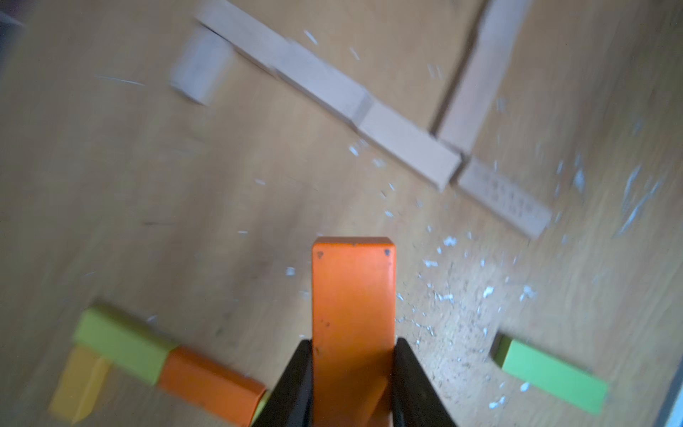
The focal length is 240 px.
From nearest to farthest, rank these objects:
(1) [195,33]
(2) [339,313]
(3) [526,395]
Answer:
1. (2) [339,313]
2. (3) [526,395]
3. (1) [195,33]

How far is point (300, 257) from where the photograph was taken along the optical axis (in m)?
0.210

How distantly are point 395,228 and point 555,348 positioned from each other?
155mm

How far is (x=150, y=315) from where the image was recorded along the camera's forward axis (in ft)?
0.713

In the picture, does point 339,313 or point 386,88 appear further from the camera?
point 386,88

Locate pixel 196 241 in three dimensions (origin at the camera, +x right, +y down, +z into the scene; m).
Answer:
(-0.139, 0.022, 0.217)

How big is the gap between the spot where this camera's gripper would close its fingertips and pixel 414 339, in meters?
0.126

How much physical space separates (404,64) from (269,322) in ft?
0.800

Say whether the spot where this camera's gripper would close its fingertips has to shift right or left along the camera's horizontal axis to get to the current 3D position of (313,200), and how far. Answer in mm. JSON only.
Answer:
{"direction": "left", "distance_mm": 31}

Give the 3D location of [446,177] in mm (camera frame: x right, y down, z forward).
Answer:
(78, -29, 193)

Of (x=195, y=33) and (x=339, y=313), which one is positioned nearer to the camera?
(x=339, y=313)

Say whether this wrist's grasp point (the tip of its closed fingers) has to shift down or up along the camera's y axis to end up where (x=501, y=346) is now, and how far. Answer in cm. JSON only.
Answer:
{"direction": "down", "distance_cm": 4.7}

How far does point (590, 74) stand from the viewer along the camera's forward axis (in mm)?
200

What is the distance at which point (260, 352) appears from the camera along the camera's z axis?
0.685 feet

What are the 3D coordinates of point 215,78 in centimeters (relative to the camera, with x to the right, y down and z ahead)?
(-12.6, -12.1, 22.3)

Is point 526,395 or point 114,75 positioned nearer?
point 526,395

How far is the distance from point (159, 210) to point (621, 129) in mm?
406

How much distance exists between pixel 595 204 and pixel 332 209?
21.6 centimetres

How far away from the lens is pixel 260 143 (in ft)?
0.713

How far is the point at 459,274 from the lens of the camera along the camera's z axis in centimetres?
20.0

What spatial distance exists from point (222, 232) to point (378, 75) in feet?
0.632

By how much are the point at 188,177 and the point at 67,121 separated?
5.34 inches

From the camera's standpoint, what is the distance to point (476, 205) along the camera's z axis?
202 mm

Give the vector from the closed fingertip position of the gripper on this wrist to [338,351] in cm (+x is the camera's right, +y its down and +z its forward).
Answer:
(-0.4, -0.7, -1.4)

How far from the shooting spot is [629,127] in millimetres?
196

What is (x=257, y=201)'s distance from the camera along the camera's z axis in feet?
0.705

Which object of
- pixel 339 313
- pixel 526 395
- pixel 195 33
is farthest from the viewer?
pixel 195 33
